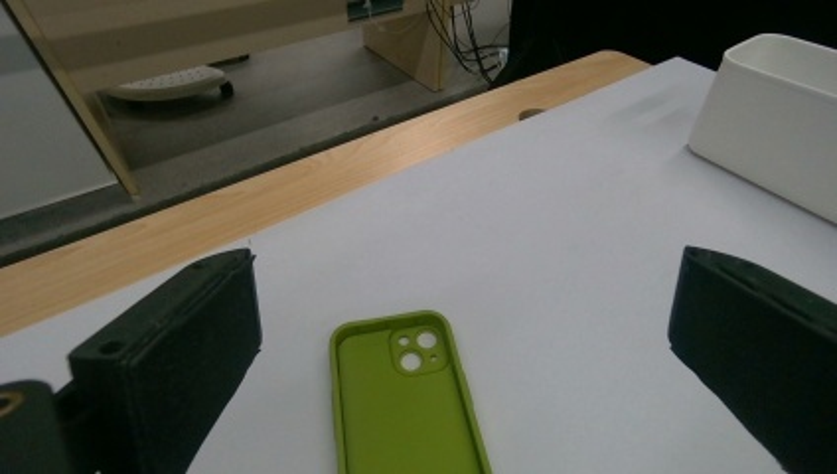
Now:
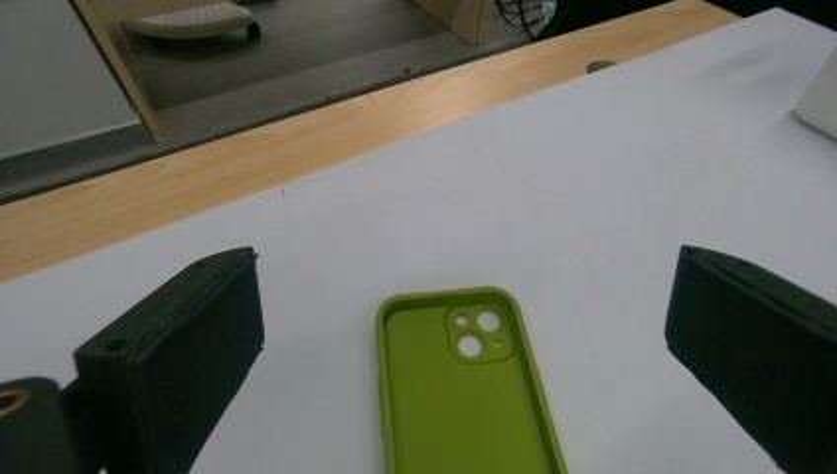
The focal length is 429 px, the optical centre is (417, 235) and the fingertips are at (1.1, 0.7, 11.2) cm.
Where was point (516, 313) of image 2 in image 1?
[448, 331]
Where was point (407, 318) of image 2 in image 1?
[357, 342]
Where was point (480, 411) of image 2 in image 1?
[418, 415]
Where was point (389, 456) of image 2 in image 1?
[340, 457]
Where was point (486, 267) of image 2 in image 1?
[428, 296]
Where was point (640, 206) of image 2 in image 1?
[562, 234]
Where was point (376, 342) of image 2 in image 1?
[329, 364]
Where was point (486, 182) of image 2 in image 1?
[428, 222]
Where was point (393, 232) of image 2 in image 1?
[346, 270]
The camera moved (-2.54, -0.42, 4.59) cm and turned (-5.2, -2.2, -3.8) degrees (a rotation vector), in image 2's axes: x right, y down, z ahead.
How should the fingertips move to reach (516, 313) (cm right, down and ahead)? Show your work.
Same point in image 1: (448, 331)
Lens distortion: small
Without the rotation = (448, 331) rotated by (5.2, 2.2, 3.8) degrees = (459, 293)
Disparity in x = 459 − 516 = -57 px
Pixels from centre = 459 − 417 = 42 px
Depth = (focal length × move right − pixels from centre × move ahead) / disparity = (429 × (-2.54) − 42 × 4.59) / (-57) = (-1089.66 − 192.78) / (-57) = -1282.44 / (-57) = 22.5 cm
Right of the camera = (x − centre x) × depth / focal length = (516 − 417) × 22.5 / 429 = 5.2 cm
Down from the camera = (y − centre y) × depth / focal length = (313 − 235) × 22.5 / 429 = 4.1 cm
From the fingertips = (right, down, depth) − fingertips = (5.2, 4.1, 22.5) − (1.1, 0.7, 11.2) = (4.1, 3.4, 11.3) cm
Between the fingers? no
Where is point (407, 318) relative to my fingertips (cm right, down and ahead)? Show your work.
Same point in image 1: (357, 342)
Lens distortion: small
Without the rotation = (357, 342) rotated by (5.2, 2.2, 3.8) degrees = (369, 298)
Disparity in x = 369 − 407 = -38 px
Pixels from centre = 369 − 417 = -48 px
Depth = (focal length × move right − pixels from centre × move ahead) / disparity = (429 × (-2.54) − (-48) × 4.59) / (-38) = (-1089.66 − (-220.32)) / (-38) = -869.34 / (-38) = 22.9 cm
Right of the camera = (x − centre x) × depth / focal length = (407 − 417) × 22.9 / 429 = -0.5 cm
Down from the camera = (y − centre y) × depth / focal length = (318 − 235) × 22.9 / 429 = 4.4 cm
From the fingertips = (right, down, depth) − fingertips = (-0.5, 4.4, 22.9) − (1.1, 0.7, 11.2) = (-1.6, 3.7, 11.7) cm
Between the fingers? no
